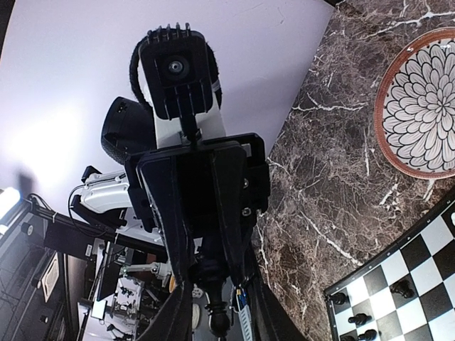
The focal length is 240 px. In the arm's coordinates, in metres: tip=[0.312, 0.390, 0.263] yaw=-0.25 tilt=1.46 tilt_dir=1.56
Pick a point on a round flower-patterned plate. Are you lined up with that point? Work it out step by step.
Round flower-patterned plate: at (414, 106)
Going straight down, the gripper lands at: (221, 294)
Offset right in the image ≈ 0.114 m
Offset up in the image ≈ 0.215 m
Image right, in the arm's axes = (cos(yaw), sin(yaw)) = (cos(-0.25), sin(-0.25)) = (0.969, -0.247)
Image up, in the arm's axes = (-sin(yaw), cos(yaw)) = (0.247, 0.969)
Move = offset right * image right + offset up * image up = 0.114 * (0.969, -0.247) + 0.215 * (0.247, 0.969) = (0.164, 0.180) m
New position = tip + move = (0.312, 0.390) + (0.164, 0.180) = (0.476, 0.570) m
Length of the move = sqrt(0.164^2 + 0.180^2) = 0.244 m
Lined up (within 0.02 m)? 0.244 >= 0.02, so no
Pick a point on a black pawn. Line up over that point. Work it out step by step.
Black pawn: at (360, 319)
Going straight down, the gripper lands at: (221, 294)
Offset right in the image ≈ -0.096 m (as if seen from straight overhead; perspective puts the point's pixel right of the landing spot)
Offset up in the image ≈ 0.018 m (as if seen from straight overhead; perspective puts the point's pixel below the landing spot)
Image right, in the arm's axes = (cos(yaw), sin(yaw)) = (cos(-0.25), sin(-0.25)) = (0.969, -0.247)
Image up, in the arm's axes = (-sin(yaw), cos(yaw)) = (0.247, 0.969)
Move = offset right * image right + offset up * image up = -0.096 * (0.969, -0.247) + 0.018 * (0.247, 0.969) = (-0.089, 0.041) m
New position = tip + move = (0.312, 0.390) + (-0.089, 0.041) = (0.223, 0.431) m
Length of the move = sqrt((-0.089)^2 + 0.041^2) = 0.098 m
Lined up already (within 0.02 m)? 0.098 >= 0.02, so no
